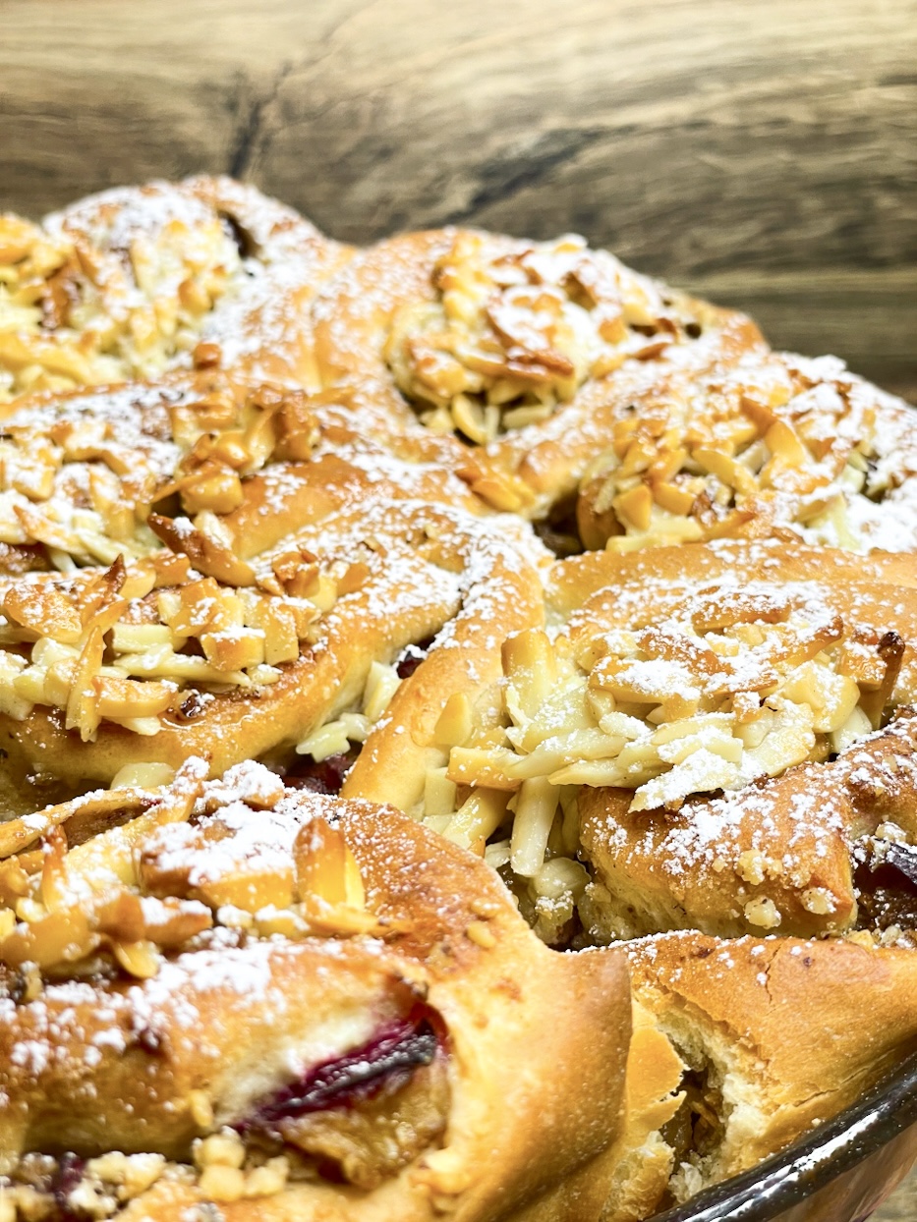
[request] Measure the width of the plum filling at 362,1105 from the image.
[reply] Best guess: 1.4 cm.
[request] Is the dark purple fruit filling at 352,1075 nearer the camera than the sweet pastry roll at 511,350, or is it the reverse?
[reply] The closer one is the dark purple fruit filling.
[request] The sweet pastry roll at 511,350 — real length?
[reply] I make the sweet pastry roll at 511,350 about 9.2 cm.
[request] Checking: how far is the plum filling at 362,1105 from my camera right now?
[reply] Roughly 20.7 cm from the viewpoint.
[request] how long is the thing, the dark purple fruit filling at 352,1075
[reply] Approximately 2.5 cm.
